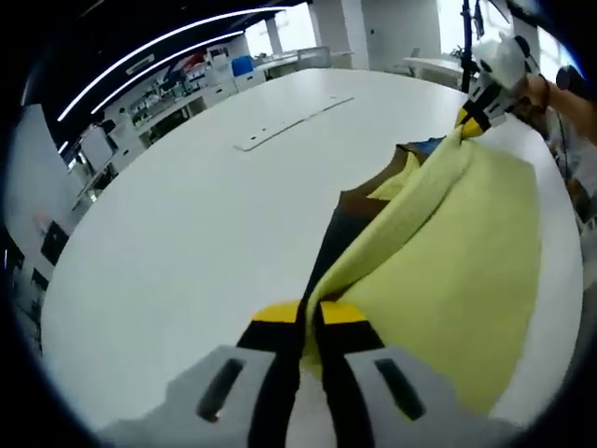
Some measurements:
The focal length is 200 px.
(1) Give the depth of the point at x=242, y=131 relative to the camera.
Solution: The point at x=242, y=131 sits about 36 cm away.
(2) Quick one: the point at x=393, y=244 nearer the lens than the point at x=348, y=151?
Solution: Yes.
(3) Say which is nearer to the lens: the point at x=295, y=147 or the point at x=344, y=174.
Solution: The point at x=344, y=174, I think.
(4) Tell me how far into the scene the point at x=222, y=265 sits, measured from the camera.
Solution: Depth: 17 cm.
